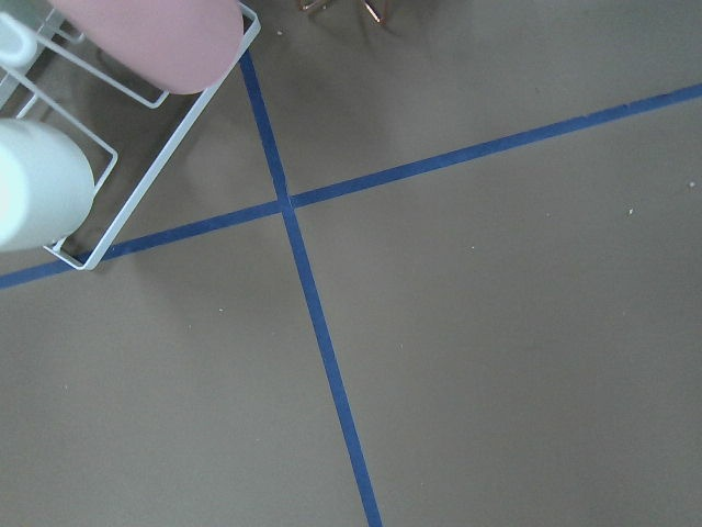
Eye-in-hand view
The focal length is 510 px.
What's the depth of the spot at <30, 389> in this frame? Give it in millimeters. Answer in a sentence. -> The distance between the lens and the spot at <30, 389> is 375 mm.
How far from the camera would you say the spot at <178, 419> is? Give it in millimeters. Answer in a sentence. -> Relative to the camera, the spot at <178, 419> sits at a depth of 375 mm.
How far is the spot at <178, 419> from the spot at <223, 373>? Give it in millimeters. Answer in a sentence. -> The Euclidean distance from the spot at <178, 419> to the spot at <223, 373> measures 47 mm.
